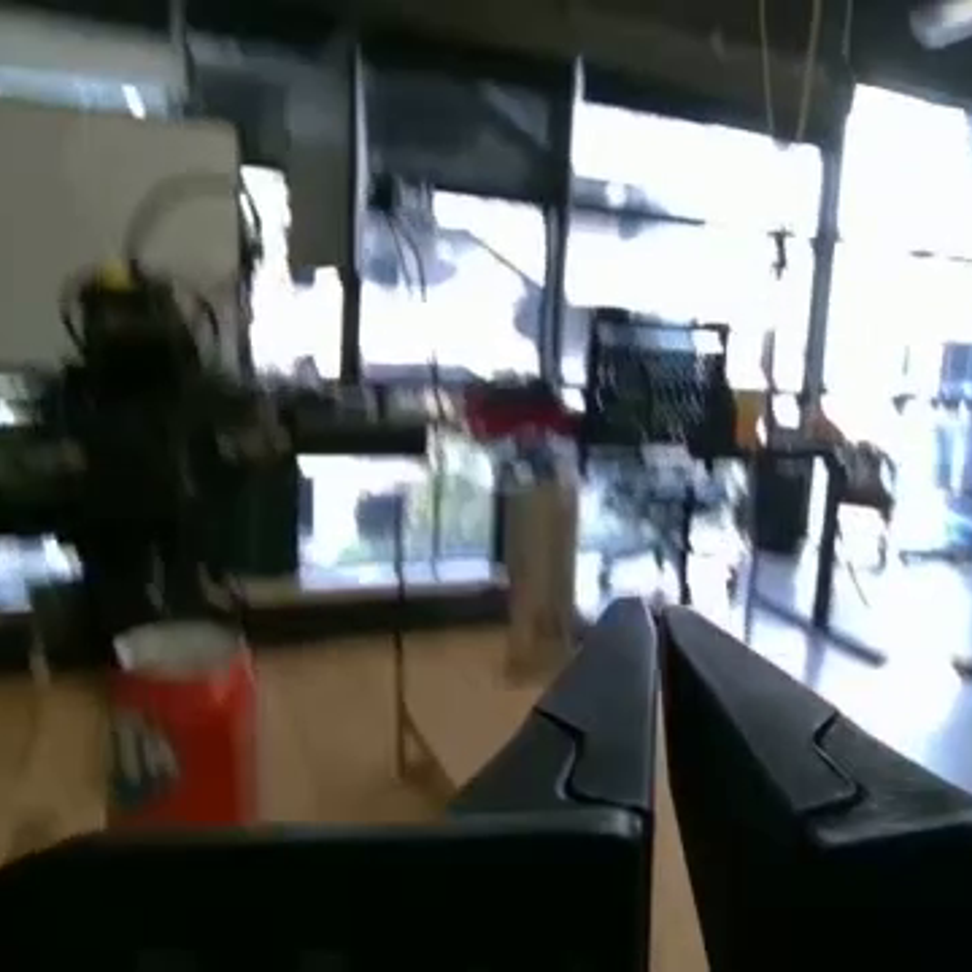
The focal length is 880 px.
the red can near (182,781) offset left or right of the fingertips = 18cm to the left.
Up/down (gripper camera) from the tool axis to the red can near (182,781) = Down.
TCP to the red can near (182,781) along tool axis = 20cm.
